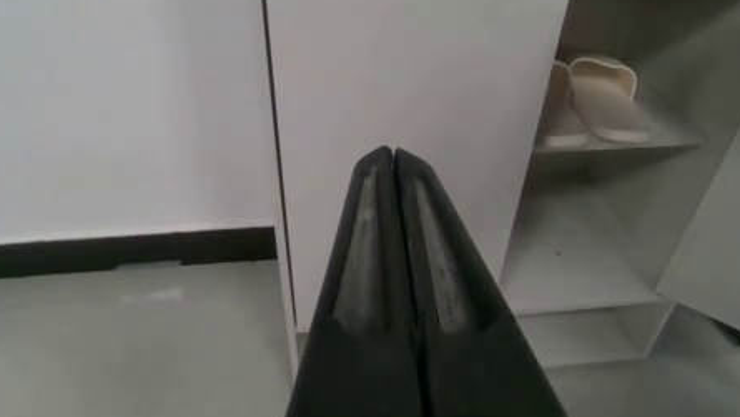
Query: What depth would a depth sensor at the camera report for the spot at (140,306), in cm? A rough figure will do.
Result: 85 cm
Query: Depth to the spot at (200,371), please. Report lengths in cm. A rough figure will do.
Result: 78 cm
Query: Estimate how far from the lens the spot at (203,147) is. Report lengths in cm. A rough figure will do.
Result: 79 cm
